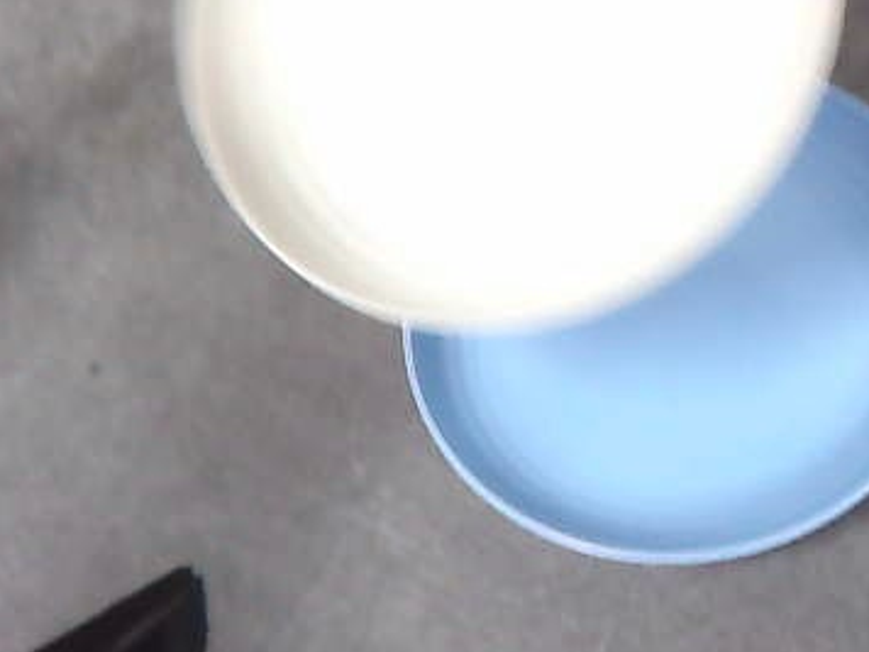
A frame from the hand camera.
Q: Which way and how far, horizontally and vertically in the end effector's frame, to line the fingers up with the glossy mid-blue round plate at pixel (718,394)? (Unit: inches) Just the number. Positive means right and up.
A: (2.5, -3.6)
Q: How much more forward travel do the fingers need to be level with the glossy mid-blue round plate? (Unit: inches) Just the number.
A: 10.1
